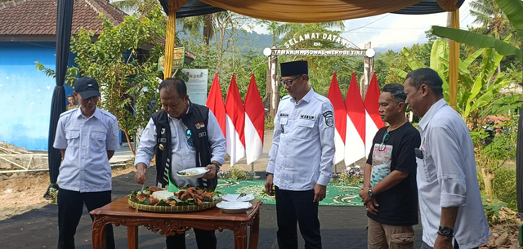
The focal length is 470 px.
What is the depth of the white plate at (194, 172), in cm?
341.0
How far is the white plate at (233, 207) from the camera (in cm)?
316.6
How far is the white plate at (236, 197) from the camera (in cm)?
342.8
